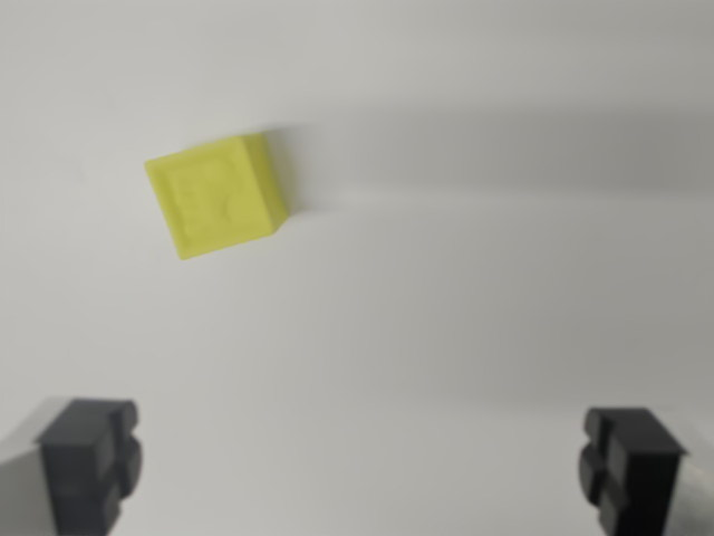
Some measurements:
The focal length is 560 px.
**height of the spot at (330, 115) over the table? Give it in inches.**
0.0 in

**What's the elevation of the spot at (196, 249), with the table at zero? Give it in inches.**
2.0 in

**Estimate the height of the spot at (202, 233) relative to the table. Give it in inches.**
2.0 in

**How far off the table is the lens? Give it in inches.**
13.7 in

